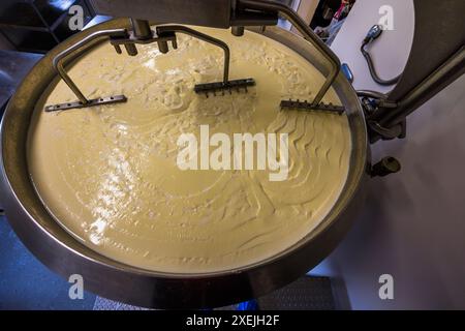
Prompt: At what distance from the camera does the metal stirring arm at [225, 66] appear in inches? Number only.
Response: 45.7

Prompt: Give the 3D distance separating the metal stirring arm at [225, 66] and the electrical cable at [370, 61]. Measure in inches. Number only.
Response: 34.0

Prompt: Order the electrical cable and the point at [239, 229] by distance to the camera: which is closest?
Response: point at [239, 229]

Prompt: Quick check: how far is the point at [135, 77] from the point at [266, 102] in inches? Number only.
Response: 21.4

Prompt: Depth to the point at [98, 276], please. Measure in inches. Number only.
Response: 33.7

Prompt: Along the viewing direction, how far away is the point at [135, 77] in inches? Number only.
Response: 49.1

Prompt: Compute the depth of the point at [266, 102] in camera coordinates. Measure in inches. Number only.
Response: 48.7

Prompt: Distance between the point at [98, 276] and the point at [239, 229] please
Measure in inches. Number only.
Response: 17.1

